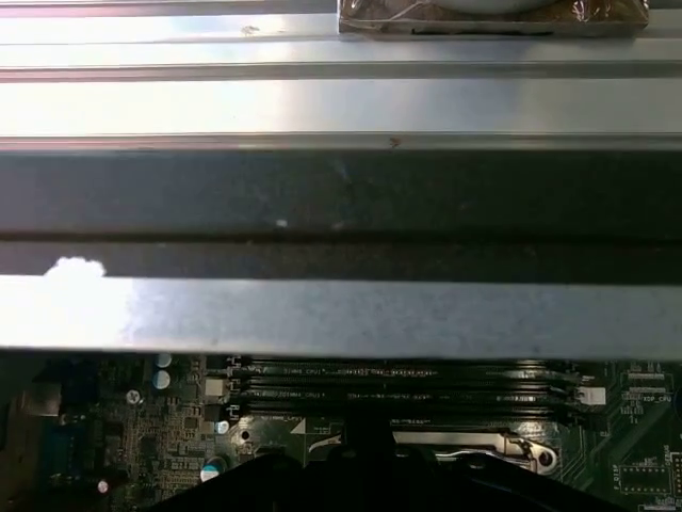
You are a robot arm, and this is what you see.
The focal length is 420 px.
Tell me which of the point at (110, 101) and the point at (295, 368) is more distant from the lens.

point at (110, 101)

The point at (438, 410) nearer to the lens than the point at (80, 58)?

yes

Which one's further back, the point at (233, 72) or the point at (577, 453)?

point at (233, 72)

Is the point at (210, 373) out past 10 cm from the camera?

yes

